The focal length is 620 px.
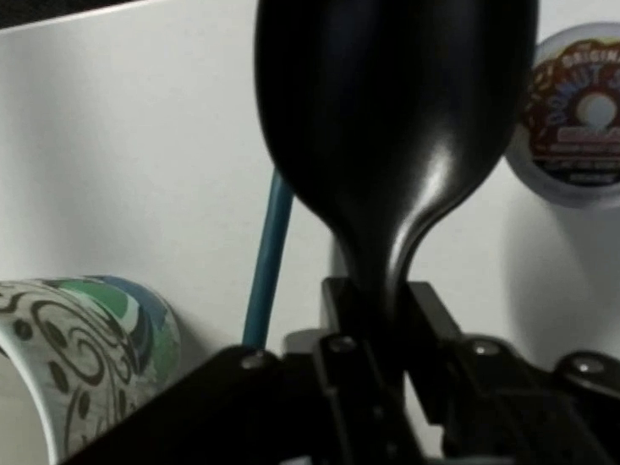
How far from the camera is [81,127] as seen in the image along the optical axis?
0.254 m

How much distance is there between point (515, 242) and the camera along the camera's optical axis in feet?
0.746

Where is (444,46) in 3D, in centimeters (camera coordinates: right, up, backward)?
(3.1, 4.3, -14.9)

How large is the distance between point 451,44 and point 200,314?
0.492 feet

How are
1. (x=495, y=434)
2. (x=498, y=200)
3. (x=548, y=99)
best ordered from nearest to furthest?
1. (x=495, y=434)
2. (x=548, y=99)
3. (x=498, y=200)

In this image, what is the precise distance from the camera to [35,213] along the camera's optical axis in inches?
10.24

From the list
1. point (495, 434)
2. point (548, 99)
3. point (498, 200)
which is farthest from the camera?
point (498, 200)

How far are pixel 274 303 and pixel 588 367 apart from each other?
140 mm

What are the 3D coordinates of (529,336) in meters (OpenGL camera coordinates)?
(0.079, -0.037, -0.229)

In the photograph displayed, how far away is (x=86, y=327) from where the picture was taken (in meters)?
0.184

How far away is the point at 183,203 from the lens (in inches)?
9.79

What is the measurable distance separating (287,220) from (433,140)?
0.094m

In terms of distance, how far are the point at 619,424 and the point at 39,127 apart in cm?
23.6

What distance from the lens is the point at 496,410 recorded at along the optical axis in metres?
0.101

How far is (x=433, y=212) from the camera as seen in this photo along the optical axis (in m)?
0.152

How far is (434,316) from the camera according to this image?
0.146 meters

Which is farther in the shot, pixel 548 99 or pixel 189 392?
pixel 548 99

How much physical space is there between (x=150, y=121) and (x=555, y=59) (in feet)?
0.488

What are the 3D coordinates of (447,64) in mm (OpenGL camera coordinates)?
(32, 39, -149)

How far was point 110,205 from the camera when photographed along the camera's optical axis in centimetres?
25.4

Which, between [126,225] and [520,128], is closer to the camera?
[520,128]

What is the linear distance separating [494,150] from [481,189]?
8.0 centimetres
